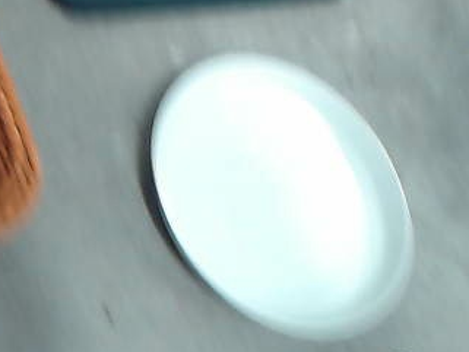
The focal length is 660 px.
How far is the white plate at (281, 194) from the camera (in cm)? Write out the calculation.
True span: about 20.0 cm
Opposite edges: (171, 87), (392, 307)
Apparent span = sqrt((392 - 171)^2 + (307 - 87)^2) = 312 px
Distance from the camera = focal length * true span / apparent span = 660 * 20.0 / 312 = 42.3 cm
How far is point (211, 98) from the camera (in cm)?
43.4
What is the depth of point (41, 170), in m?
0.371
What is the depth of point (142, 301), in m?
0.364
